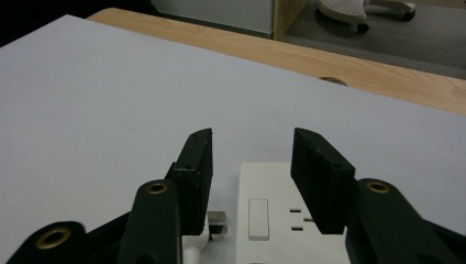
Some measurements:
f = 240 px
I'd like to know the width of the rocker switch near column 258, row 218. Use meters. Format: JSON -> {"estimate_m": 0.014}
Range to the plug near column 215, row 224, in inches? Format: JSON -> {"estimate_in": 7.0}
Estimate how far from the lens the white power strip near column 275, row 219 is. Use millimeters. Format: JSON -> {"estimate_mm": 170}
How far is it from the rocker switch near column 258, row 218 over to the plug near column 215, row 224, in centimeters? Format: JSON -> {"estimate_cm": 3.3}
